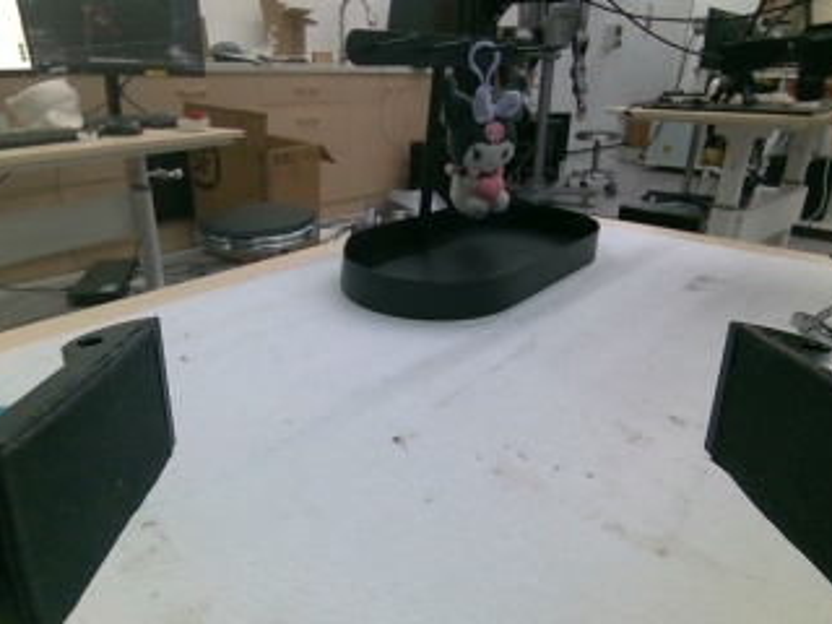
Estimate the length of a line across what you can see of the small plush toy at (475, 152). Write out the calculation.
Actual size ≈ 12.5 cm
Endpoints: (468, 214), (486, 74)
Size in pixels = √((486 − 468)² + (214 − 74)²) = 141 px
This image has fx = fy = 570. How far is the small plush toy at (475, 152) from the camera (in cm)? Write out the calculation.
Distance from the camera = focal length × actual size / size in pixels = 570 × 12.5 / 141 = 50.5 cm
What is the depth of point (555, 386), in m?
0.323
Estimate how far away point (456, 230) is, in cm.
61.4
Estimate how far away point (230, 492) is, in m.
0.240
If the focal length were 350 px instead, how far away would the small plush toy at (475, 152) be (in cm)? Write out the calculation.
Distance from the camera = focal length × actual size / size in pixels = 350 × 12.5 / 141 = 31.0 cm
